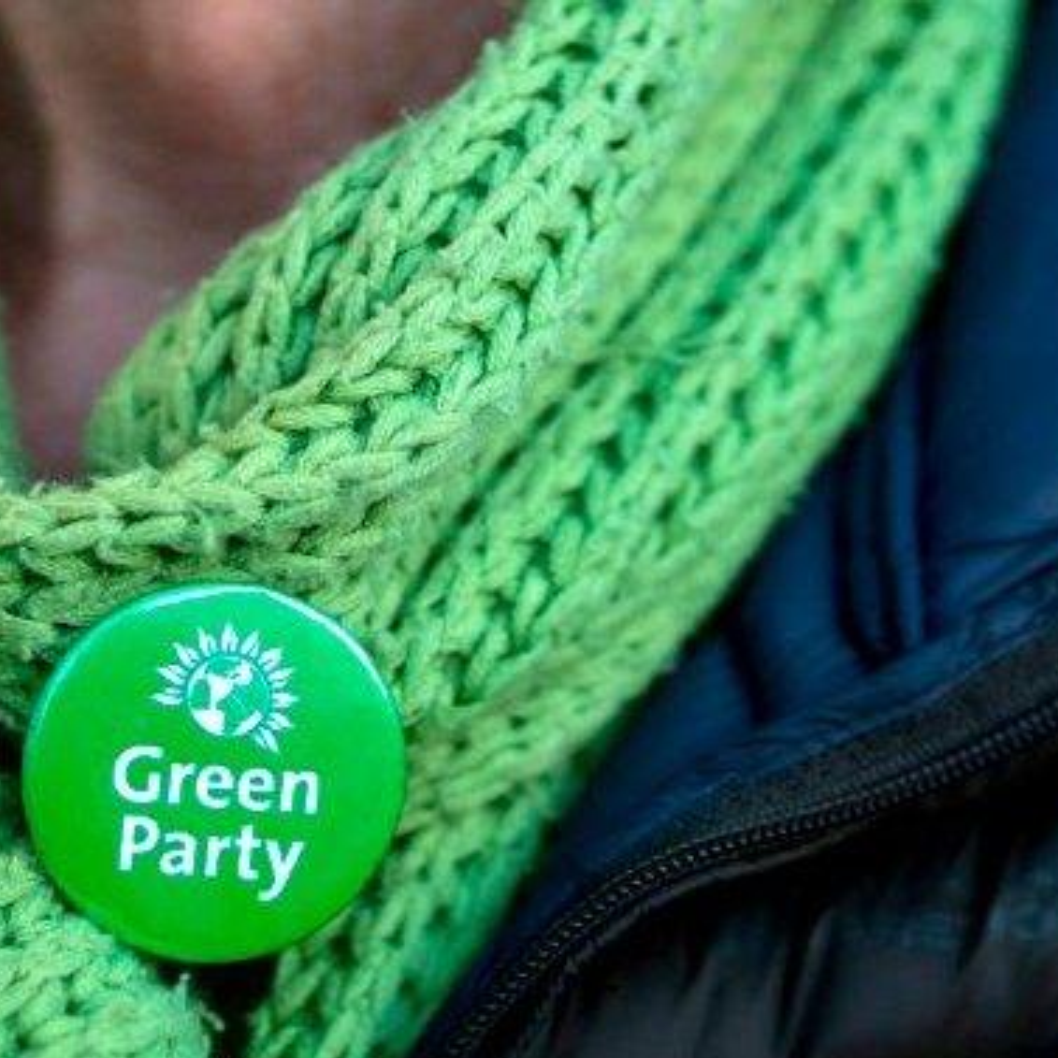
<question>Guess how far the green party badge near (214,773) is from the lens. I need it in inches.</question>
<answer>Maybe 14 in.</answer>
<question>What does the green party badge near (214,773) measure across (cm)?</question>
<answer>4 cm or so.</answer>
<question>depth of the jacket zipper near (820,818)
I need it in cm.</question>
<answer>I'd estimate 35 cm.</answer>
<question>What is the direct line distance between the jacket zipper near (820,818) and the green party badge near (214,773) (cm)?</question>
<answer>Somewhere around 6 cm.</answer>
